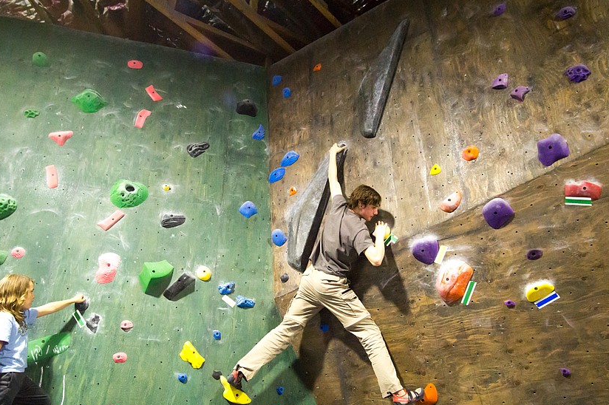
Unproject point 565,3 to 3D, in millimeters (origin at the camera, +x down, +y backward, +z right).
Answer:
(-1159, -2902, 1526)

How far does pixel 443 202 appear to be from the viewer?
286 cm

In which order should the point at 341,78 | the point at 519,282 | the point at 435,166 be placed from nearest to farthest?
the point at 519,282 < the point at 435,166 < the point at 341,78

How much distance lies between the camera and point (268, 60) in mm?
4596

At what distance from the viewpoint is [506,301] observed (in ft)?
8.29

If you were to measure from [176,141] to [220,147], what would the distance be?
36 cm

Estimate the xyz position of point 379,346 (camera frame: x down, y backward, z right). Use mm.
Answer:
(842, -2754, 436)

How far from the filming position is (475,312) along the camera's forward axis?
2.61 m

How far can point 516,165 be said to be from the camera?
8.77 feet

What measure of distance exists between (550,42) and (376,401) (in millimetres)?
2357

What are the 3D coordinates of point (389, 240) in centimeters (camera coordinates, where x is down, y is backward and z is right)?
(24, -298, 53)

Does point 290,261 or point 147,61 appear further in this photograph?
point 147,61

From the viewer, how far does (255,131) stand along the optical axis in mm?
4156

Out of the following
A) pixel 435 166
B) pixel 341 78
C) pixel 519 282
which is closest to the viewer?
pixel 519 282

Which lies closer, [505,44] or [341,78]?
[505,44]

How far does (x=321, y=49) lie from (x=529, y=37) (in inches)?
70.2

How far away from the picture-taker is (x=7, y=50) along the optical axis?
3793mm

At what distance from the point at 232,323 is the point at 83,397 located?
3.34ft

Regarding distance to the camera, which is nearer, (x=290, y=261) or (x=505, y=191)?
(x=505, y=191)

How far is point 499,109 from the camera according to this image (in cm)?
289

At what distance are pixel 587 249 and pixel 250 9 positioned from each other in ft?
10.1

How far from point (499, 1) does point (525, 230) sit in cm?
160

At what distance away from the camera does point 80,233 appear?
3.23 metres
